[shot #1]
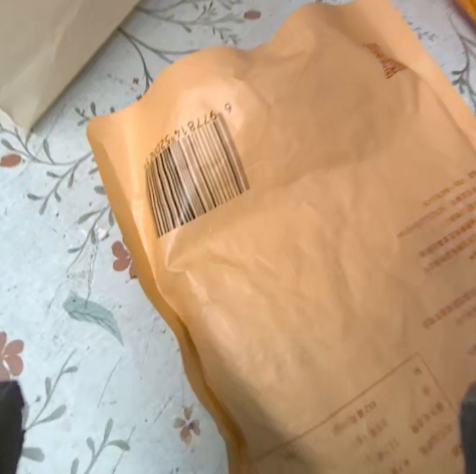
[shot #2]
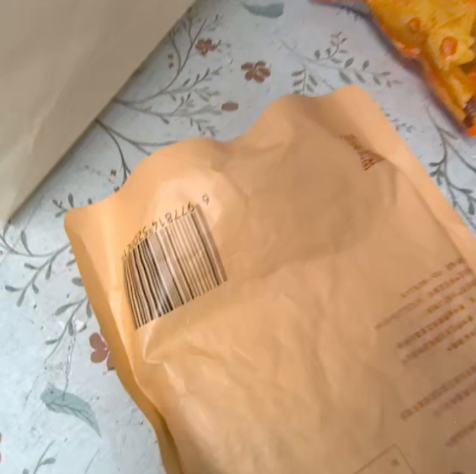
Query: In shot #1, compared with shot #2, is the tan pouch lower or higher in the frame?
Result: higher
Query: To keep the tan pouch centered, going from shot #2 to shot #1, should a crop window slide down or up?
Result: up
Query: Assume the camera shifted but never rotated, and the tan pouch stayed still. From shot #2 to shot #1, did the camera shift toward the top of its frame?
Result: no
